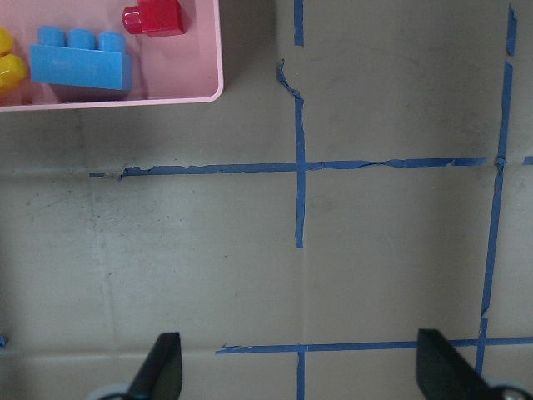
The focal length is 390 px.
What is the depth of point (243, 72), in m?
0.437
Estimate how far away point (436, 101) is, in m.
0.445
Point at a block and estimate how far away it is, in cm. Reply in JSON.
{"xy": [62, 60], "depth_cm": 39.8}
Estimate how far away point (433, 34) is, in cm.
43.0
